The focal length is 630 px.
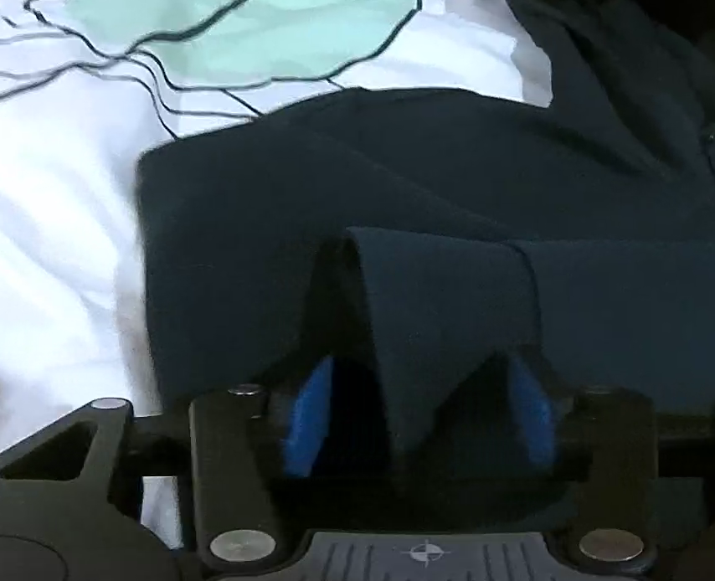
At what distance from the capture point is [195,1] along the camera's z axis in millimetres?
301

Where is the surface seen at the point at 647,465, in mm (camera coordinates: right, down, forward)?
(38, 24, 74)

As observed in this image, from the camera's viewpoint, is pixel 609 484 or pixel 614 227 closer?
pixel 609 484

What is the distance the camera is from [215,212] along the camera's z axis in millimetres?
173

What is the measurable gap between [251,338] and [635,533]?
0.104 meters

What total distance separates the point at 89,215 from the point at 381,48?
0.594 ft

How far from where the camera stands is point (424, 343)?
5.47 inches

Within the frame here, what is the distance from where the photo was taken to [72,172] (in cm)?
19.4

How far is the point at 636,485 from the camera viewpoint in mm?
71

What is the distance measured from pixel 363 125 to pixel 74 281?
4.95 inches

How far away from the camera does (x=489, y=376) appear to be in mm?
140

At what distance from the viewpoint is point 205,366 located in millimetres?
145

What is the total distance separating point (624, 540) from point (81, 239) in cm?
17.0

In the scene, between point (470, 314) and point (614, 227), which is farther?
point (614, 227)

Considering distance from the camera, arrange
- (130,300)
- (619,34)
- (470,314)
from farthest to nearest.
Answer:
(619,34)
(130,300)
(470,314)

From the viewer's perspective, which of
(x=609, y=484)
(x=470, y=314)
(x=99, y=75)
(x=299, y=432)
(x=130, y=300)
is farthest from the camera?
(x=99, y=75)

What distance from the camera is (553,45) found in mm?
294

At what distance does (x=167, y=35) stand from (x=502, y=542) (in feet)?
0.904

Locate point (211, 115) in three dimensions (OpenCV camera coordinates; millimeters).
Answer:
(-59, -67, 235)

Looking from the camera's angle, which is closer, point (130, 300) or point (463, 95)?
point (130, 300)

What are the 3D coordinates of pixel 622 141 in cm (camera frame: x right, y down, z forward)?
(12.0, -6.7, 26.0)

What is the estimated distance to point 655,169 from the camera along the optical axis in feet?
0.834

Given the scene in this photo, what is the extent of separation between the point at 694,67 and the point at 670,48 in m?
0.020
